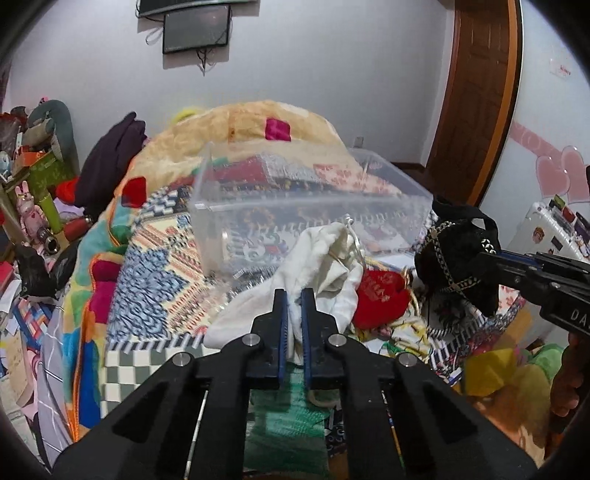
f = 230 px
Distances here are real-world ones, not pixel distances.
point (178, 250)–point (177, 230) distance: 3.6 cm
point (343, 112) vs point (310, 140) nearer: point (310, 140)
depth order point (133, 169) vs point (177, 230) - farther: point (133, 169)
